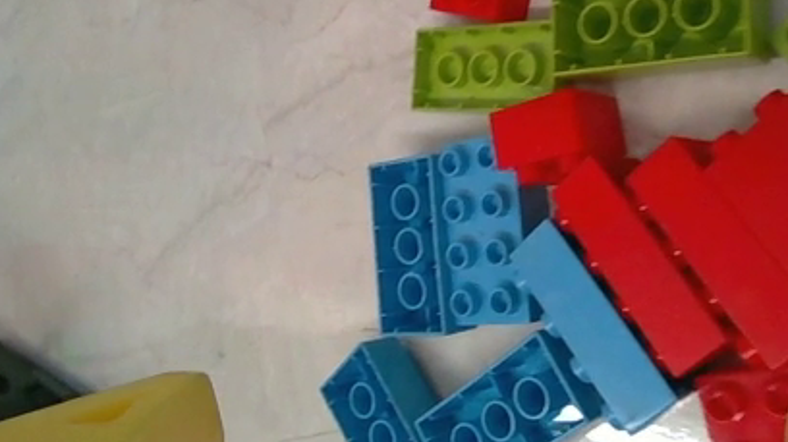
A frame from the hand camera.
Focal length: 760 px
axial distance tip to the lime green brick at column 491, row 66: 190 millimeters
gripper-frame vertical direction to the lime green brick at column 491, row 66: down
